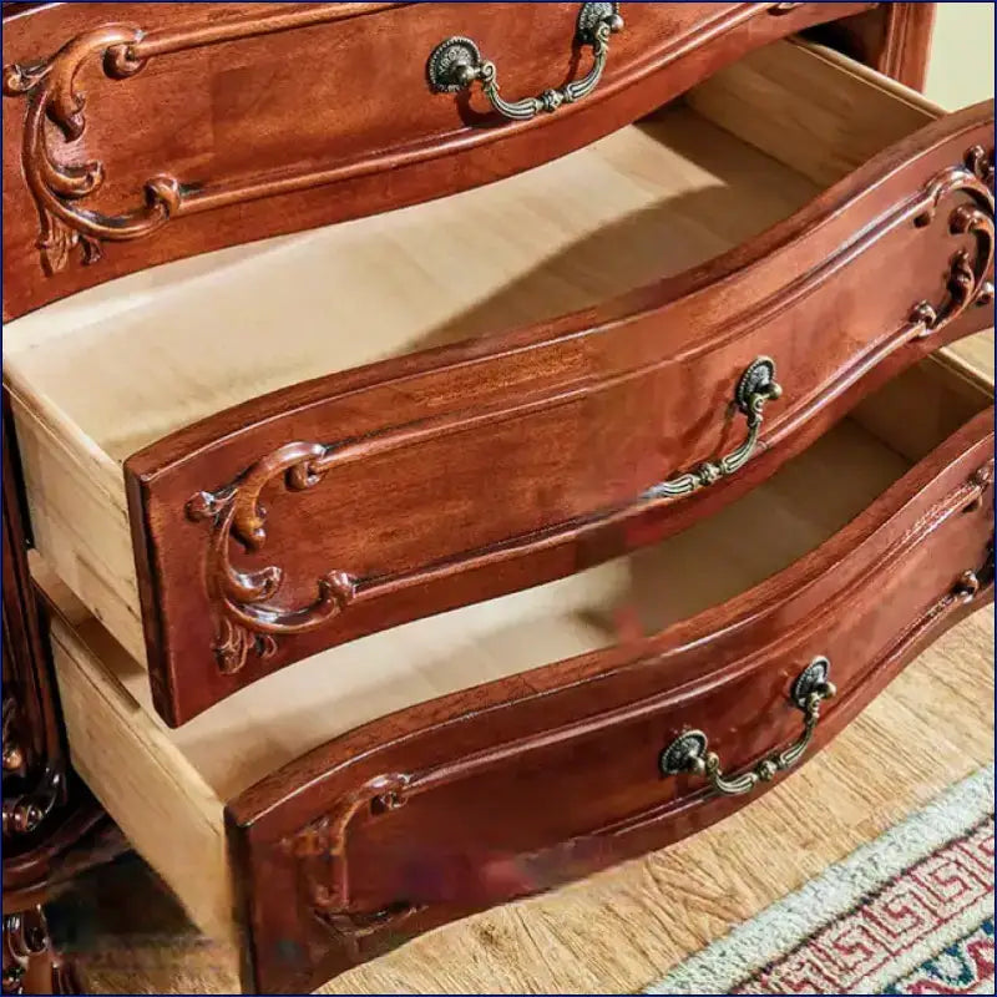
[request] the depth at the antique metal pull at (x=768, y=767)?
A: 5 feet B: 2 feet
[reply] A
